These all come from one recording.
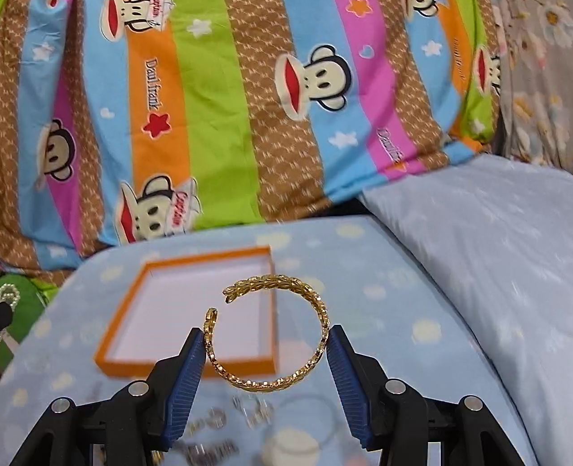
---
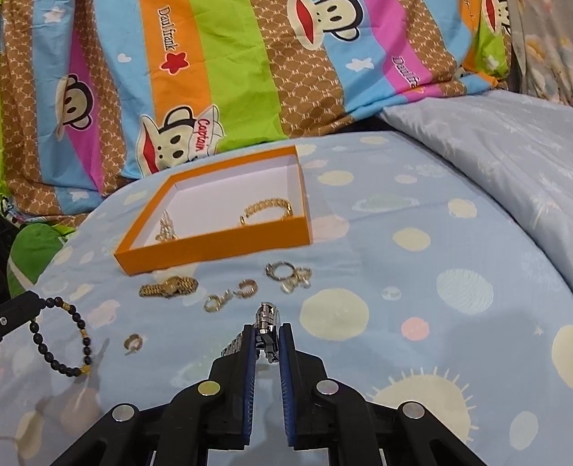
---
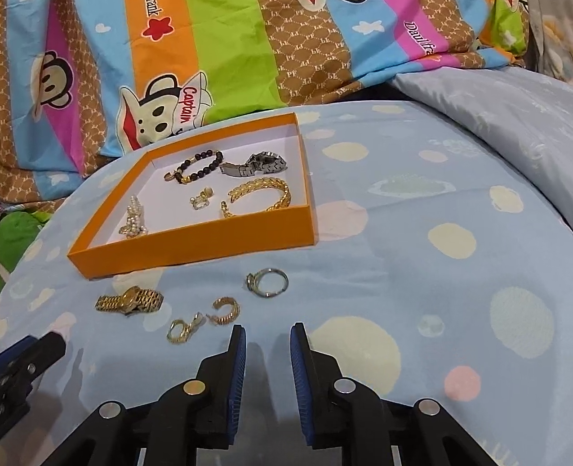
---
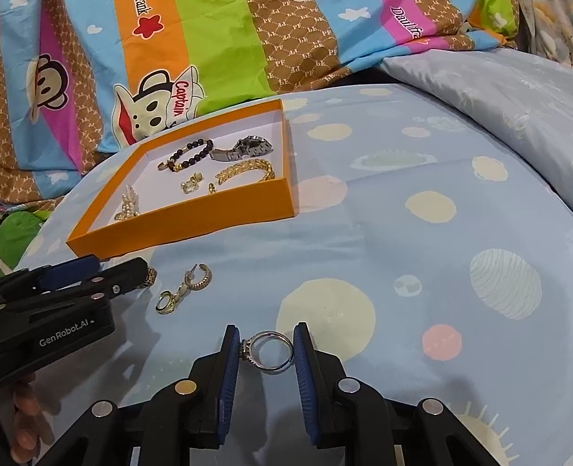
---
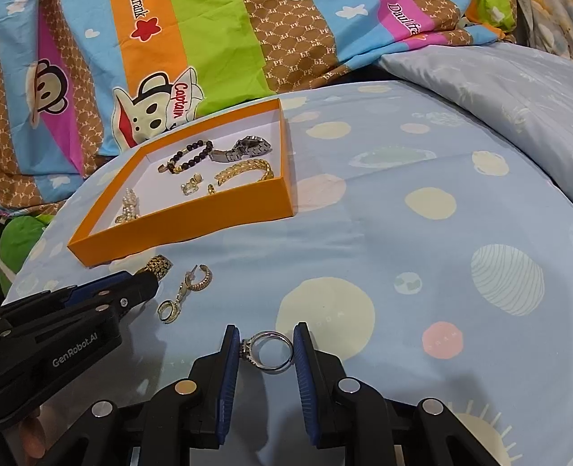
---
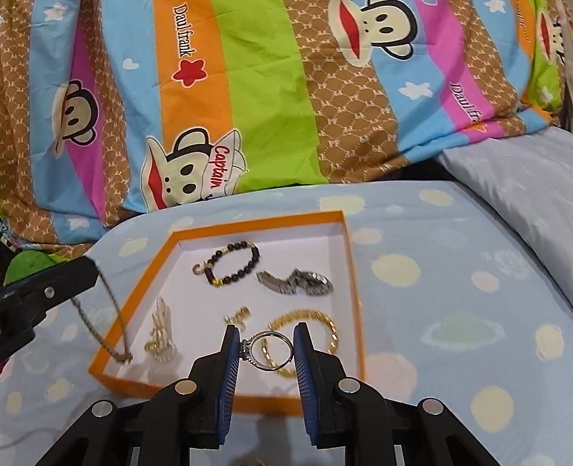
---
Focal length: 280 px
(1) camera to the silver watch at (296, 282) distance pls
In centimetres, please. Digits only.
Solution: 24.6
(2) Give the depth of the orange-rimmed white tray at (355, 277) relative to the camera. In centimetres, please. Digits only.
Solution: 20.7
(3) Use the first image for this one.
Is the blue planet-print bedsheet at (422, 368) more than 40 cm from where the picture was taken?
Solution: no
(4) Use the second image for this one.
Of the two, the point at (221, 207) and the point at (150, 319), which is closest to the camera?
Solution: point at (150, 319)
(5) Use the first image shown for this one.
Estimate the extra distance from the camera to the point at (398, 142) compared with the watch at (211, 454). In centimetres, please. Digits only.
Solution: 45.1
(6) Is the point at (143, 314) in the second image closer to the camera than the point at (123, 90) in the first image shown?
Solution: yes
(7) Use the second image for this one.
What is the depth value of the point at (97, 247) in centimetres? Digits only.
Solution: 34.9
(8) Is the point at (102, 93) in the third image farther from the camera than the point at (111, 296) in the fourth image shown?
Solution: yes
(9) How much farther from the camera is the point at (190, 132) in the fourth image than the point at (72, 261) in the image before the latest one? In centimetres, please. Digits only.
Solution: 10.2
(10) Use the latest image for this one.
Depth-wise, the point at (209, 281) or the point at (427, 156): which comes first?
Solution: point at (209, 281)
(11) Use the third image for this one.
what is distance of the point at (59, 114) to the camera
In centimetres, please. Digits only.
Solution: 49.0
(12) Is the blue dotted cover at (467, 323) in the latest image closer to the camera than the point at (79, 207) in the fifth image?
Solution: yes
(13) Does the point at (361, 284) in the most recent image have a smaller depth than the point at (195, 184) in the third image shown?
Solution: yes
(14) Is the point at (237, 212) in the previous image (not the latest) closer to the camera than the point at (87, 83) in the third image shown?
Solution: yes
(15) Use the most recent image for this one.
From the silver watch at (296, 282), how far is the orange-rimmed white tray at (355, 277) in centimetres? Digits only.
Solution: 5.9
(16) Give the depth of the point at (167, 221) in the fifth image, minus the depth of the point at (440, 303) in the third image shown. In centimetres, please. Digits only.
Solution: 5.6
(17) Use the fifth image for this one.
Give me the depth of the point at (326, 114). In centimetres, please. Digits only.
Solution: 32.0
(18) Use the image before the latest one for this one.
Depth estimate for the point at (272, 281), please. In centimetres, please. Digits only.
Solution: 15.1
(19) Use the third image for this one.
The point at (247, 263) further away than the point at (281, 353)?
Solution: yes
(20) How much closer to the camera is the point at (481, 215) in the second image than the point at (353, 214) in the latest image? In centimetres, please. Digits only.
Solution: 9.8
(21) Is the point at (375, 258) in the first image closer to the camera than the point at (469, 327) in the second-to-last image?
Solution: no
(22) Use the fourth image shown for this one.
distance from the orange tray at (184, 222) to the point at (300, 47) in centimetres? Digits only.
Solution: 45.7
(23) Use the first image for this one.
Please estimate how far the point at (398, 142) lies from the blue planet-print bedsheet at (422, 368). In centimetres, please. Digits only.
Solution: 54.9
